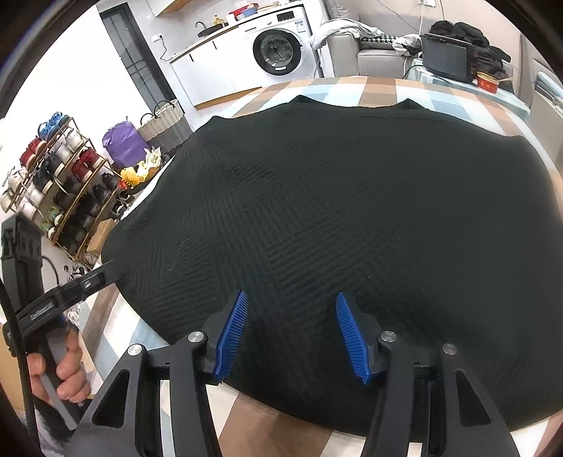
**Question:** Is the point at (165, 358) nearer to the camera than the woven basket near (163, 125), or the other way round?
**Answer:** the point at (165, 358)

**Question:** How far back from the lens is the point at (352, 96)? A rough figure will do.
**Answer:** 32 cm

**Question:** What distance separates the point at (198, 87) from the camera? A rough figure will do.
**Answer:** 210 cm

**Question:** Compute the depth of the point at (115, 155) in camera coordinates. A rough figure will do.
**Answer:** 108 cm

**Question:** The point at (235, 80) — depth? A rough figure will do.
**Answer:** 197 cm

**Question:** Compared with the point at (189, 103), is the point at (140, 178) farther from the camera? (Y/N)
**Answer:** N

